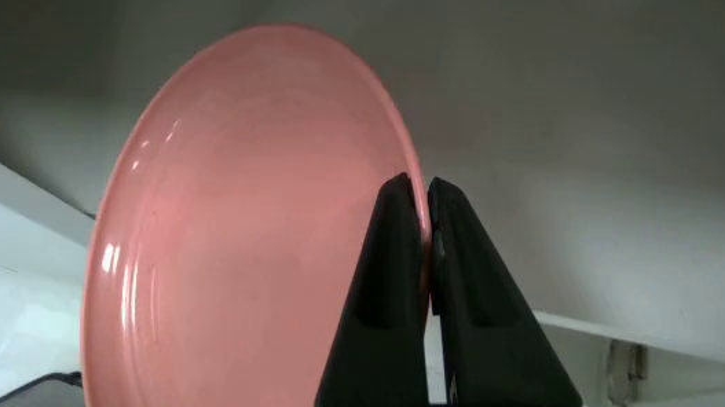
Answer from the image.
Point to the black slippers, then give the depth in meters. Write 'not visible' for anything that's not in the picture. not visible
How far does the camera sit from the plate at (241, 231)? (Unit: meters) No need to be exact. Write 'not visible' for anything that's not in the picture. 0.17
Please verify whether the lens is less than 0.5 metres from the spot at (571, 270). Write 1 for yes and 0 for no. 1
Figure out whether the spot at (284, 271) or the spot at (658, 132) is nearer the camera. spot at (284, 271)
